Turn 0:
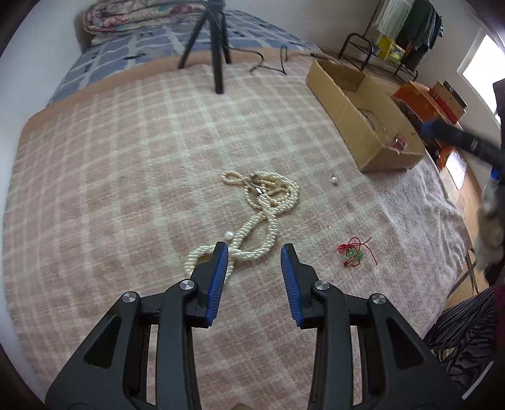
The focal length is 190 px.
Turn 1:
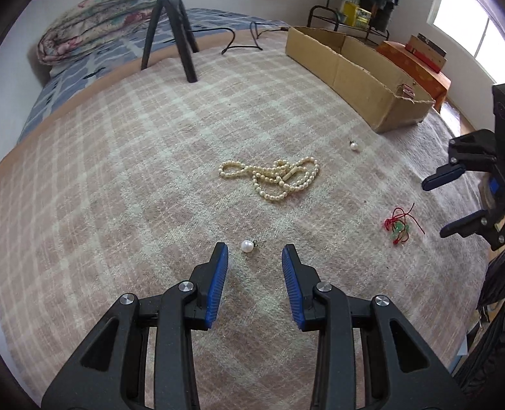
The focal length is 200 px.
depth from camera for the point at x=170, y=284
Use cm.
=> 12.6 cm.
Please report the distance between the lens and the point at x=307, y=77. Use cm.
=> 26.2 cm.
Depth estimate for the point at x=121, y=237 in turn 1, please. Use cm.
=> 13.6 cm.
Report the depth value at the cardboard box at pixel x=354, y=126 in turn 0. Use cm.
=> 25.9 cm.
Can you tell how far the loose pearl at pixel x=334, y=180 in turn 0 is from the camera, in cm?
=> 24.4 cm.
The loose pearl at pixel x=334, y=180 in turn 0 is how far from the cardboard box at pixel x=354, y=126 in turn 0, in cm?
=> 10.1 cm.
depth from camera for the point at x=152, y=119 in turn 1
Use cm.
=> 19.8 cm.
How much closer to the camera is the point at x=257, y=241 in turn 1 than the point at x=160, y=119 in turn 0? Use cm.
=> 10.5 cm.
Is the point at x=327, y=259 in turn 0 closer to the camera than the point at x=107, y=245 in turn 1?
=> No.
